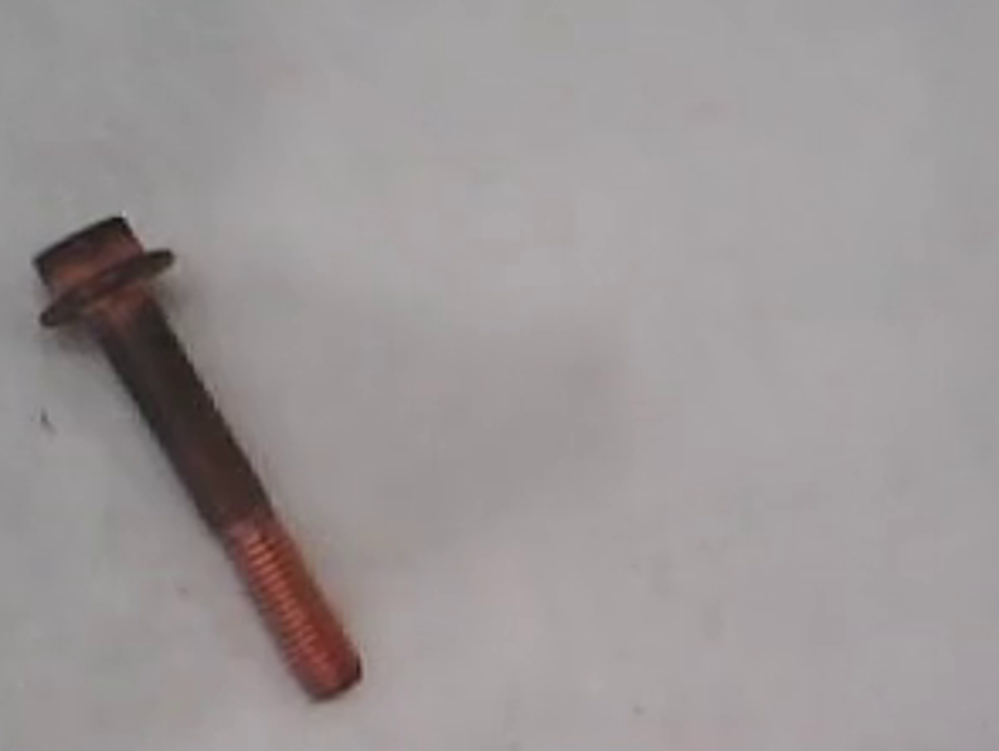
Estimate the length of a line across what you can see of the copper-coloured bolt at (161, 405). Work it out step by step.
Actual size ≈ 6.7 cm
Endpoints: (79, 231), (280, 658)
Apparent size = sqrt((280 - 79)^2 + (658 - 231)^2) = 472 px
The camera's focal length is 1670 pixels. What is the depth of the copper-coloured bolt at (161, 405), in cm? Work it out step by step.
Distance from the camera = focal length * actual size / apparent size = 1670 * 6.7 / 472 = 23.7 cm
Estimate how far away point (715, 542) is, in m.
0.29
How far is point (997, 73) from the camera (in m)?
0.33
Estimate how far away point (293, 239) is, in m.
0.26
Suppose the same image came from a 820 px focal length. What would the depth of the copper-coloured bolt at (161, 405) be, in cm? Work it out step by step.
Distance from the camera = focal length * actual size / apparent size = 820 * 6.7 / 472 = 11.6 cm
